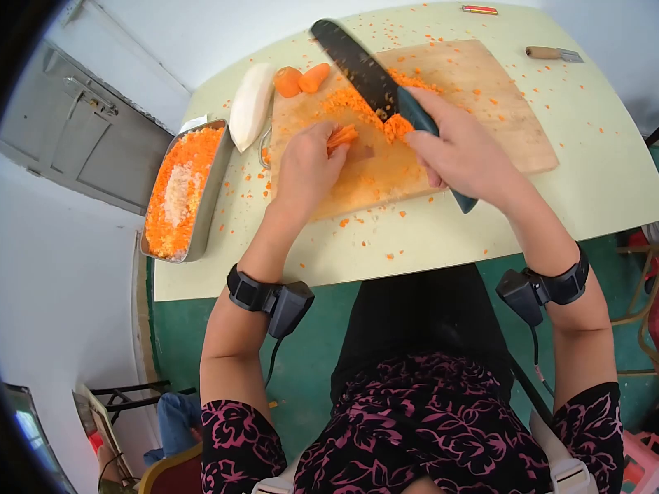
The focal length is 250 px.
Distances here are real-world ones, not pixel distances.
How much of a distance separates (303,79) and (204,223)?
0.271m

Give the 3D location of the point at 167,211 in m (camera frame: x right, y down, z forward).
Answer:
(-0.291, -0.062, 0.382)

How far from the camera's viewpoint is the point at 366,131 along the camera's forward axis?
298 mm

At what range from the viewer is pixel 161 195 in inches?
16.45

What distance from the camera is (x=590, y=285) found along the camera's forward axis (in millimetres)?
148

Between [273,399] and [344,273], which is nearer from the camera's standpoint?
[344,273]

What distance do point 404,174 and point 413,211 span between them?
44mm

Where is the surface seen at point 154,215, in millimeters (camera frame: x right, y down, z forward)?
(-350, -62, 410)

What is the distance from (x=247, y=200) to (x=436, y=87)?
0.321 m

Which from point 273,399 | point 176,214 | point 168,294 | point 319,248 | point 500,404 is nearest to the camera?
point 500,404

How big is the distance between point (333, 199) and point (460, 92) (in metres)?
0.231

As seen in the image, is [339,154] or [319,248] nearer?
[339,154]

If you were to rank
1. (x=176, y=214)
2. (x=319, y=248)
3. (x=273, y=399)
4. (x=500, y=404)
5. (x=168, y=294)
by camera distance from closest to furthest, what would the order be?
(x=500, y=404)
(x=319, y=248)
(x=176, y=214)
(x=168, y=294)
(x=273, y=399)

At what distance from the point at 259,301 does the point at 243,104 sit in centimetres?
30.9

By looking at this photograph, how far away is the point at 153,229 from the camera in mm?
393

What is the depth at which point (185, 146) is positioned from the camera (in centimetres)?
40.5

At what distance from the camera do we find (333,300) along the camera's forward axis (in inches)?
40.75

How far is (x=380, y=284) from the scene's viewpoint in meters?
0.542

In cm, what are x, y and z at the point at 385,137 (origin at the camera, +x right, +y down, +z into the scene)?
(6.6, -13.5, 28.7)

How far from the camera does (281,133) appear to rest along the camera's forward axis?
1.152ft

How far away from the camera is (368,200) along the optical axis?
11.15 inches

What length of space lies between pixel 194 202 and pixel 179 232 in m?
0.055
